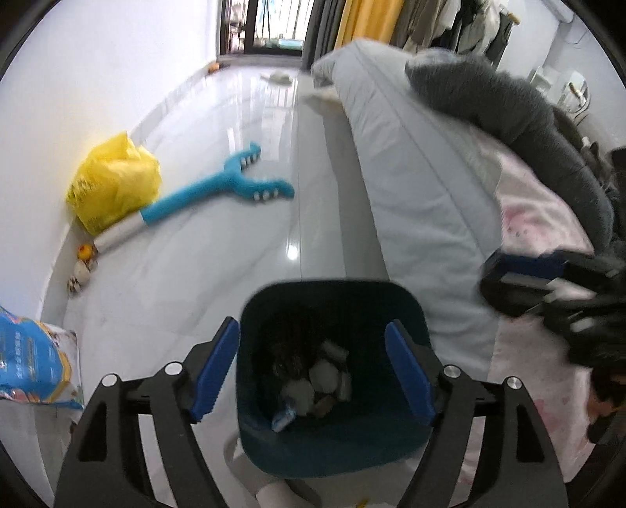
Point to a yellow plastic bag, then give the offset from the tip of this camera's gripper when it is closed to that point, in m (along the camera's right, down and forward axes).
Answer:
(114, 179), offset (-0.529, -0.247, 0.326)

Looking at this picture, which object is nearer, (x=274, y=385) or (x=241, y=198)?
(x=274, y=385)

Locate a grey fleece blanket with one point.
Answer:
[508,101]

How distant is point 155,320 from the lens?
0.465 m

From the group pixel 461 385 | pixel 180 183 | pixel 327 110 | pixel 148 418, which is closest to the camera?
pixel 461 385

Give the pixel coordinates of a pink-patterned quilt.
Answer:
[540, 234]

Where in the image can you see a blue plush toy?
(218, 188)

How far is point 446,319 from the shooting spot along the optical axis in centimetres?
25.1

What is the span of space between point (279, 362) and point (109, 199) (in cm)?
61.3

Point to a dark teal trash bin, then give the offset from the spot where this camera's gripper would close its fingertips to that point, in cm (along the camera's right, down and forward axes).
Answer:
[331,297], offset (2.5, 1.3, 16.3)

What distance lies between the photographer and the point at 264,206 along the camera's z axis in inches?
26.92

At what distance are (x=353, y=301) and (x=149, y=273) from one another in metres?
0.514

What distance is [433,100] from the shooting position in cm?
28.6

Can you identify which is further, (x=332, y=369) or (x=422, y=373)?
(x=332, y=369)

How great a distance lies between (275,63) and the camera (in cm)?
143.7

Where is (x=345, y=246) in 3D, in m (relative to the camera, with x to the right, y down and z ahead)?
(0.093, -0.034, 0.657)

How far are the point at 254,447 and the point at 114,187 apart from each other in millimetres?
671

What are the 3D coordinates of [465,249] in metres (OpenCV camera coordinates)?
(0.178, -0.011, 0.238)

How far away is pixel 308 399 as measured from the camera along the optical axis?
1.386 ft

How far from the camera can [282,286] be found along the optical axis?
26.4 cm

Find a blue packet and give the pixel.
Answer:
(27,355)

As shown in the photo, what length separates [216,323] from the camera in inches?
19.47

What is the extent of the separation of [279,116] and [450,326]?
3.602 feet
